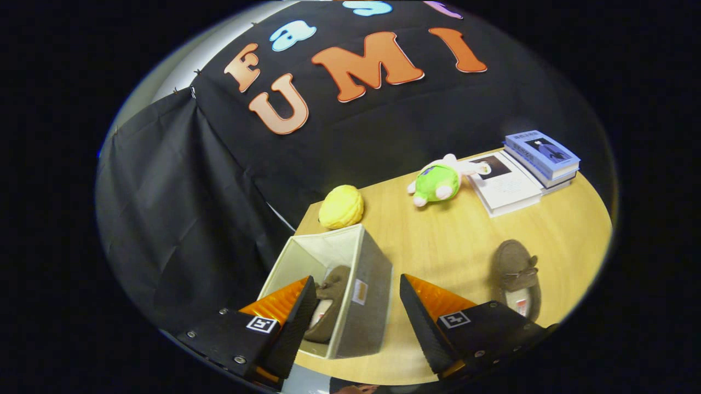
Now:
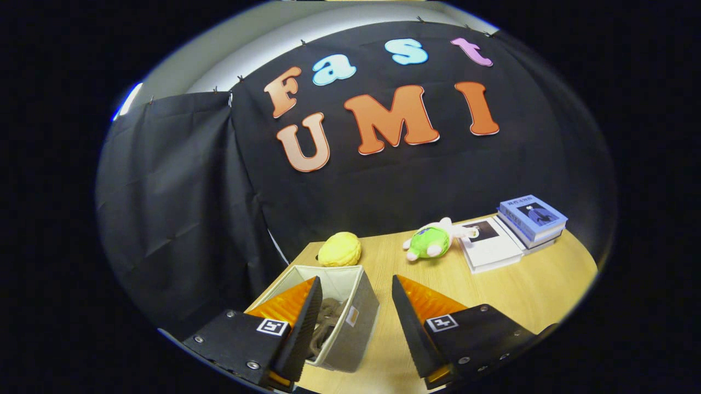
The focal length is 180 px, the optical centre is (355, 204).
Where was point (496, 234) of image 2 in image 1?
[508, 170]
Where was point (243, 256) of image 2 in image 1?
[250, 236]
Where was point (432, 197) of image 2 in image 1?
[430, 137]
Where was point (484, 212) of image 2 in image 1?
[490, 147]
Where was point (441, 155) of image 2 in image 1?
[431, 91]
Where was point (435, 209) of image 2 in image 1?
[436, 147]
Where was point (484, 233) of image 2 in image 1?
[496, 169]
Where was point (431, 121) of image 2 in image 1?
[412, 61]
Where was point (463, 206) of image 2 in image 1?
[466, 139]
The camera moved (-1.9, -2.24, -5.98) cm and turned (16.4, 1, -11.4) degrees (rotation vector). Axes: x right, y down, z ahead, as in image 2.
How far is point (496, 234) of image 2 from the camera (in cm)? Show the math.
Match in image 1: (508, 170)
Lens distortion: too large to triangulate
Depth: about 45.7 cm
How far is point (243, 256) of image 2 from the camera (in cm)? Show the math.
Match in image 1: (250, 236)
Lens distortion: too large to triangulate
Depth: about 86.5 cm
